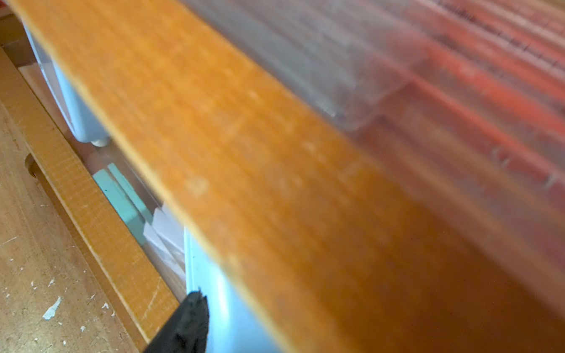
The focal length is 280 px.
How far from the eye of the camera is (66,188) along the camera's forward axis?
0.172m

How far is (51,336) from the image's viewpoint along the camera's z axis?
281 millimetres

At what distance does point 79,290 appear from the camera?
0.979ft

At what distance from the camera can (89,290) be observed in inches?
11.76

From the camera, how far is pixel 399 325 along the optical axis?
30 millimetres

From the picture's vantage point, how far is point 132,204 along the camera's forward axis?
0.843 ft

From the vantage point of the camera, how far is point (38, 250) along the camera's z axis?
0.312 m

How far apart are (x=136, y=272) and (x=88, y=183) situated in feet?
0.207

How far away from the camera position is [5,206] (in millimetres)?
330

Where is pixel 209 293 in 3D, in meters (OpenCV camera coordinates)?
(-0.022, 0.032, 0.088)

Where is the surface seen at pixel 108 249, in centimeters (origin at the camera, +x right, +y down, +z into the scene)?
(-9.5, 3.6, 15.9)

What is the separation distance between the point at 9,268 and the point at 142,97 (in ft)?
1.269

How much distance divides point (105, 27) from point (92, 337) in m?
0.327

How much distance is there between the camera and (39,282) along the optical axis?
0.299 metres

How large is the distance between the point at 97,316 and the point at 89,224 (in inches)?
6.91

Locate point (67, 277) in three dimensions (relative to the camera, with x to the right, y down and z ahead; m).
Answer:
(-0.221, 0.095, 0.303)

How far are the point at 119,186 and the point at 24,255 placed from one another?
14.9 cm
